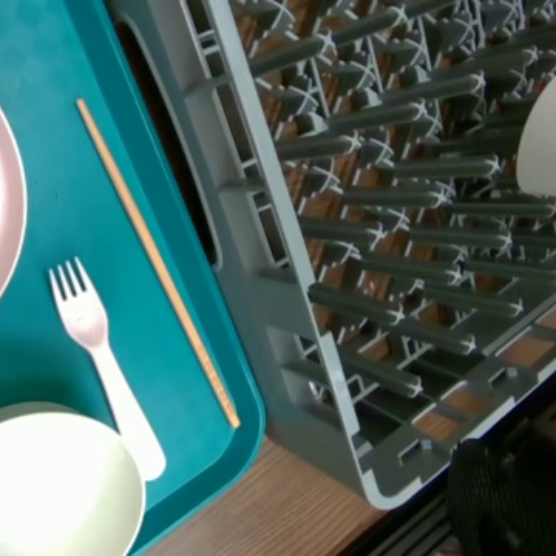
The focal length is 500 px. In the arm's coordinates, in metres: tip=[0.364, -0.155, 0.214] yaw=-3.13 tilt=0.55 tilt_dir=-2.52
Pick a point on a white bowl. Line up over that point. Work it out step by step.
White bowl: pixel (50, 487)
Spot straight below the gripper: (39, 285)
Error right in the image ≈ -0.002 m
Error up in the image ≈ -0.113 m
Image right, in the arm's axes = (cos(yaw), sin(yaw)) = (cos(-3.13), sin(-3.13)) = (-1.000, -0.012)
Image up, in the arm's axes = (-sin(yaw), cos(yaw)) = (0.012, -1.000)
Move = error right × image right + error up × image up = -0.002 × (-1.000, -0.012) + (-0.113) × (0.012, -1.000) = (0.001, 0.113) m
New position = tip + move = (0.364, -0.155) + (0.001, 0.113) = (0.365, -0.042) m
Distance to move = √(0.001² + 0.113²) = 0.113 m
Lined up to begin with (within 0.02 m)? 0.113 ≥ 0.02, so no
